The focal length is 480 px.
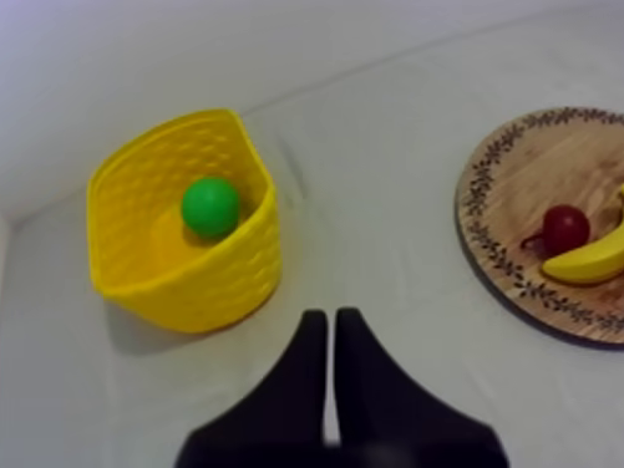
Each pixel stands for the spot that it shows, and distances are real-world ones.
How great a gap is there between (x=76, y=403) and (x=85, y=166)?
38.5 centimetres

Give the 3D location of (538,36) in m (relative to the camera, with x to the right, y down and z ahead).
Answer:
(0.369, -0.324, 0.677)

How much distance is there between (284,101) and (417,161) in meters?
0.246

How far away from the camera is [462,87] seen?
632 mm

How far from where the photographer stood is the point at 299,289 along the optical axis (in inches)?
19.66

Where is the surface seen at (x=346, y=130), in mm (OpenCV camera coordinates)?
(46, -139, 633)

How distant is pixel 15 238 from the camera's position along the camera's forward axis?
699 millimetres

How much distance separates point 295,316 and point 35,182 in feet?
1.670

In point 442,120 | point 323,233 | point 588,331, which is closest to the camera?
point 588,331

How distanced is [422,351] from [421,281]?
7.5cm

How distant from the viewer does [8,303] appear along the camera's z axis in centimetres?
60.5

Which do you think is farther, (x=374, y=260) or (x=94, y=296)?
(x=94, y=296)

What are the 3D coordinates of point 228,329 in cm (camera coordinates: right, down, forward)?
(-8.7, 9.9, 49.1)

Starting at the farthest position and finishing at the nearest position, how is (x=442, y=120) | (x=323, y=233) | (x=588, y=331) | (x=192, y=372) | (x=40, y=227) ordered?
1. (x=40, y=227)
2. (x=442, y=120)
3. (x=323, y=233)
4. (x=192, y=372)
5. (x=588, y=331)

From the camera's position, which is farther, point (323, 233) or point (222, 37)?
point (222, 37)

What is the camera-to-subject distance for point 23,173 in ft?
2.196

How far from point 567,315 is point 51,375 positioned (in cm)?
57.0

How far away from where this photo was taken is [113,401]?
46.7cm

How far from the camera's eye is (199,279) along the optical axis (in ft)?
1.338

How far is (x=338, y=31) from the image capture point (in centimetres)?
67.5

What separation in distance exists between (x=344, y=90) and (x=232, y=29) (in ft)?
0.612

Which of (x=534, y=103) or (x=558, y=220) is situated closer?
(x=558, y=220)

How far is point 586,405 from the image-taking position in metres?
0.340
